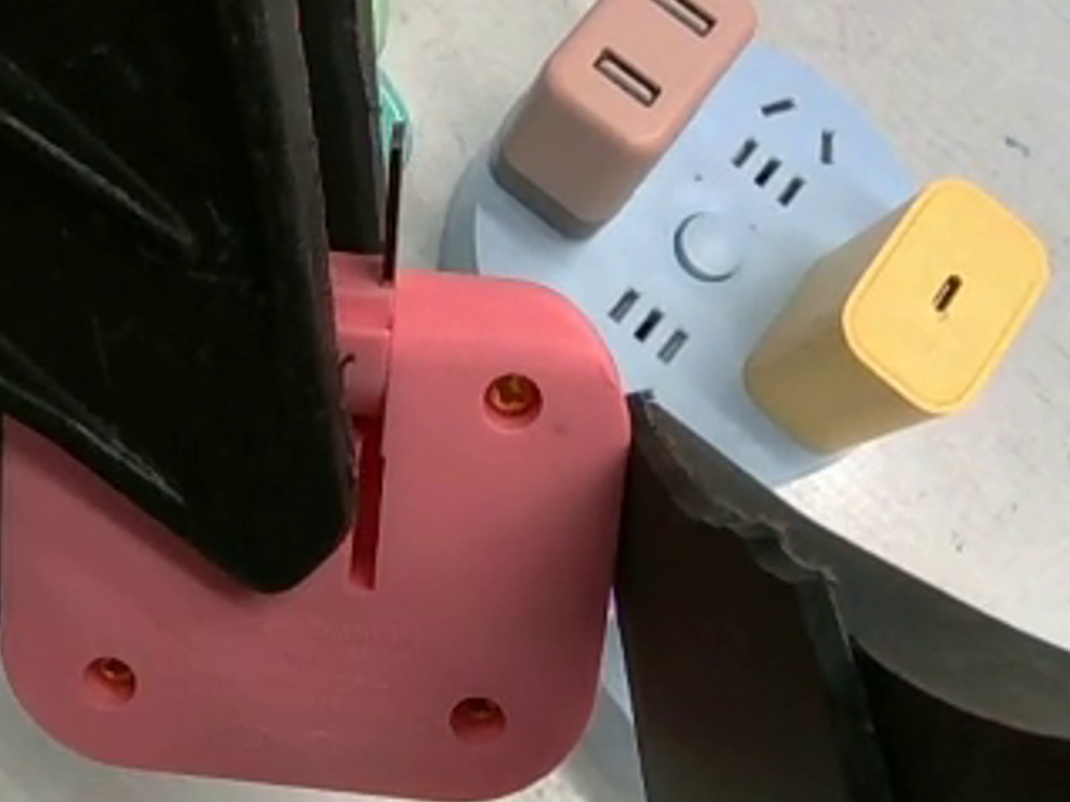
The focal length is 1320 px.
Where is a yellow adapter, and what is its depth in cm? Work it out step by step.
Location: (897, 327)
Edge pixels: (793, 433), (1011, 214)
Span in the image = √((1011 - 793)² + (433 - 214)²) = 309 px
Physical span ≈ 5.6 cm
Depth = focal length × physical span / span in the image = 1320 × 5.6 / 309 = 23.9 cm
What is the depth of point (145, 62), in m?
0.108
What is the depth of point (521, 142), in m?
0.245
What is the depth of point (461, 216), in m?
0.273
